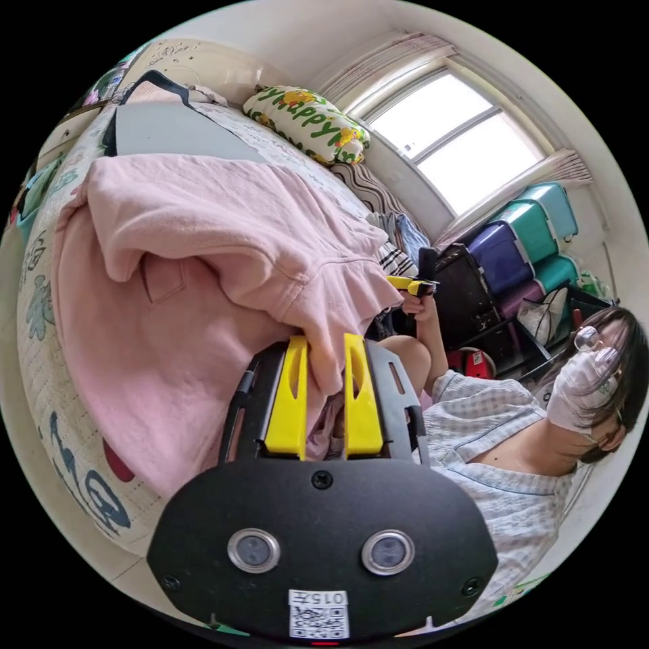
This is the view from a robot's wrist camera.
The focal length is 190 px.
**Distance from camera: which is greater, the point at <453, 305> or the point at <451, 193>?**
point at <451, 193>

**Let me know the depth of the point at <443, 207>. Give it in feet. Round it. Just the number.**
5

**Range to the point at <482, 239> in feet? Round it. Just the number.**
4

**Range to the point at <379, 330> in feet? Round it. Just the number.**
4

**In this picture, how far from the camera is the point at <378, 184> in feet? Round it. Just the number.**
5

